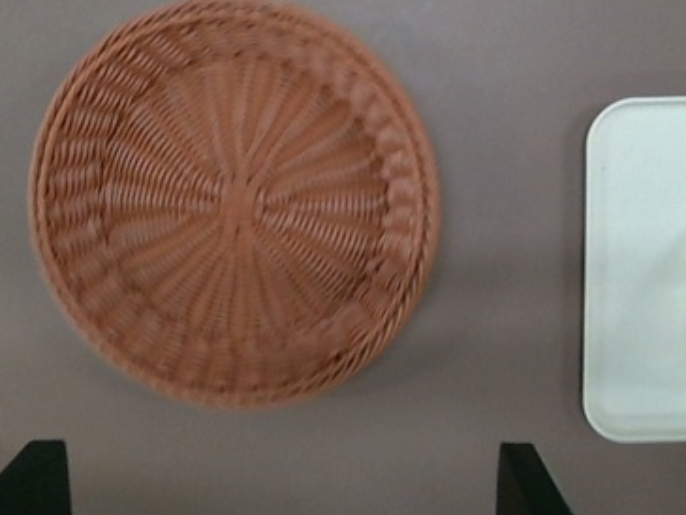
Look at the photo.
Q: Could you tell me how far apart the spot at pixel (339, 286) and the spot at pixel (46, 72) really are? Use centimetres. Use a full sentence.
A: The segment joining the spot at pixel (339, 286) and the spot at pixel (46, 72) has a length of 28.0 centimeters.
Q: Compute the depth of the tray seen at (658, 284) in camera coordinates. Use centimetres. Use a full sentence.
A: The tray seen at (658, 284) has a depth from the camera of 55.8 centimeters.
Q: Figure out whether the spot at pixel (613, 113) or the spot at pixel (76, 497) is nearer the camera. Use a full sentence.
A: In this photo, of the spot at pixel (76, 497) and the spot at pixel (613, 113), the one closer to the camera is the spot at pixel (613, 113).
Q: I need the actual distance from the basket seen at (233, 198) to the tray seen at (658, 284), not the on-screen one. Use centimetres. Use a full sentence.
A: The distance from the basket seen at (233, 198) to the tray seen at (658, 284) is 33.1 centimeters.
